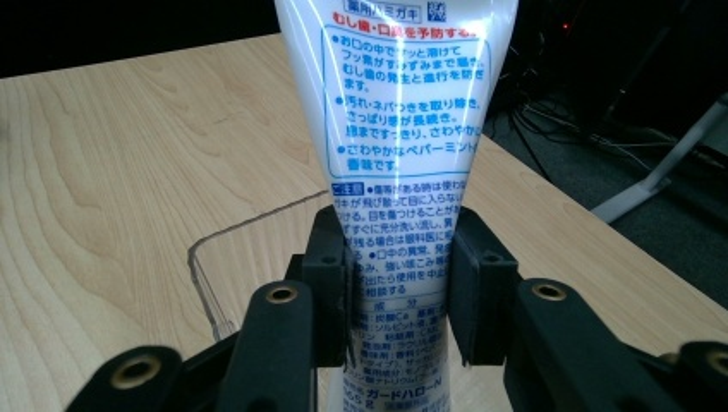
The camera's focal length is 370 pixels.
depth of pixel 529,109 roughly 164.4 centimeters
Does the gap between the lens and pixel 383,182 exceed 5 centimeters? (yes/no) yes
Judge whether the white toothpaste tube at 399,129 lies more than 10 centimeters away from the camera. (yes/no)
If something is missing from the image, reply 'missing'. no
